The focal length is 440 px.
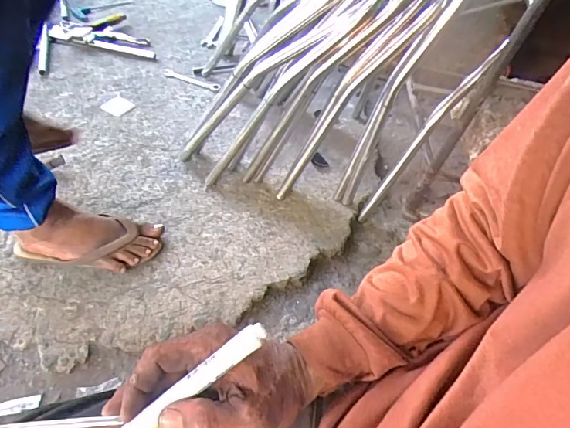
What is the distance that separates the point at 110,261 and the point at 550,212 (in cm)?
65.0

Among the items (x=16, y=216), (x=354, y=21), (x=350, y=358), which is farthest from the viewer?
(x=354, y=21)

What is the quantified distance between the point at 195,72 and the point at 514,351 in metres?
1.094

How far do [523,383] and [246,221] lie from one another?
2.227ft

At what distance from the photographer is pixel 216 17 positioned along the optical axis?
1.410m

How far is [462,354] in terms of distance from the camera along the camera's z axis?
0.315 m

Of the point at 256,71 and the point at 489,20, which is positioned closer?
the point at 256,71

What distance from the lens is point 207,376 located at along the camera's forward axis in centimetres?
28.1

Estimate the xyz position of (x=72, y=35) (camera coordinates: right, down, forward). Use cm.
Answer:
(-58.5, -49.3, 120.0)

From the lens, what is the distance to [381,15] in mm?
695

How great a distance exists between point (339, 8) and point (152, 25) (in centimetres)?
82.3

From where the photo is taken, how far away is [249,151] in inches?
38.72

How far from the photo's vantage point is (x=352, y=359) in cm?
32.5

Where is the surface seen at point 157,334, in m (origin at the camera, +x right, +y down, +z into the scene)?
(-0.198, 0.187, 0.676)

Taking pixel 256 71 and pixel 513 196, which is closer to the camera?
pixel 513 196

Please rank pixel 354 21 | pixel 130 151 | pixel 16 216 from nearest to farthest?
pixel 16 216
pixel 354 21
pixel 130 151

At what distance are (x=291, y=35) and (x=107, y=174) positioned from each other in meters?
0.465

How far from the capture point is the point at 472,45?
1.175 metres

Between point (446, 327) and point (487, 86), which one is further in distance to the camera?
point (487, 86)

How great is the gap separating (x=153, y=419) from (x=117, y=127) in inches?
33.90

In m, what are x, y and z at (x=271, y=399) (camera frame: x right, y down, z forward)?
(-0.009, 0.122, 0.287)

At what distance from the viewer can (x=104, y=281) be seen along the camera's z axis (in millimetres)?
728

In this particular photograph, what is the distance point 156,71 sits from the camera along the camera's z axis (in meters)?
1.177
